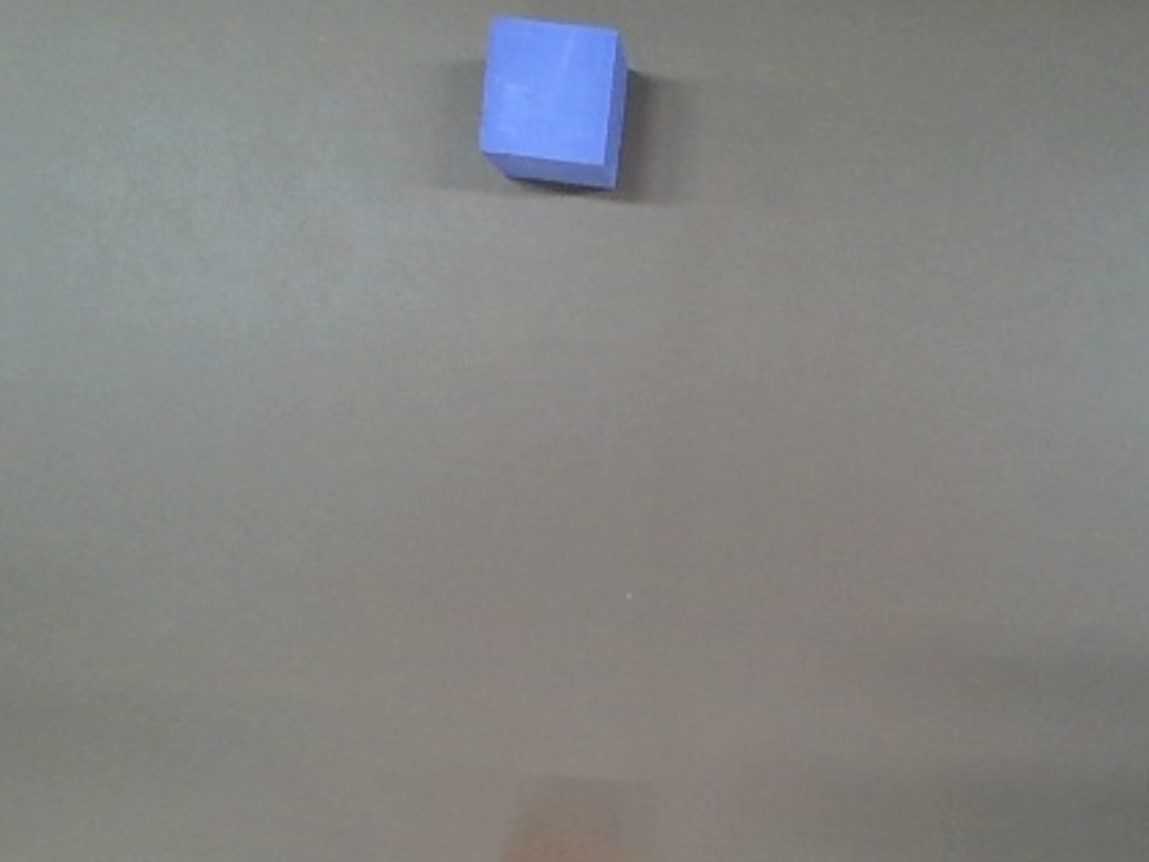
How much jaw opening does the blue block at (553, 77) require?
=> 6 cm
